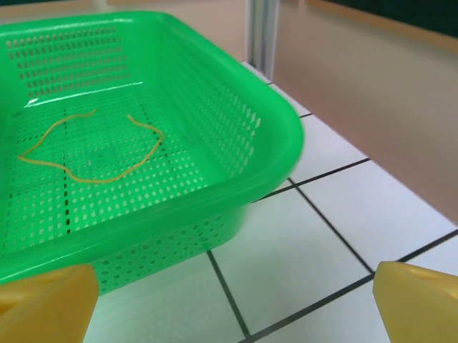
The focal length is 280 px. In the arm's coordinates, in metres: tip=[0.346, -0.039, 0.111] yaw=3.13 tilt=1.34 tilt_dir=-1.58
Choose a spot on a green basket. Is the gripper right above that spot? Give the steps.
Green basket: pixel (179, 207)
Where the gripper would land: below the image
Gap right in the image ≈ -0.024 m
Gap up in the image ≈ 0.038 m
Image right, in the arm's axes = (cos(yaw), sin(yaw)) = (cos(3.13), sin(3.13)) = (-1.000, 0.012)
Image up, in the arm's axes = (-sin(yaw), cos(yaw)) = (-0.012, -1.000)
Move = gap right × image right + gap up × image up = -0.024 × (-1.000, 0.012) + 0.038 × (-0.012, -1.000) = (0.024, -0.038) m
Goal = tip + move = (0.346, -0.039) + (0.024, -0.038) = (0.370, -0.077) m
Length of the move = √(0.024² + (-0.038)²) = 0.045 m
Lined up (within 0.02 m)? 0.045 ≥ 0.02, so no
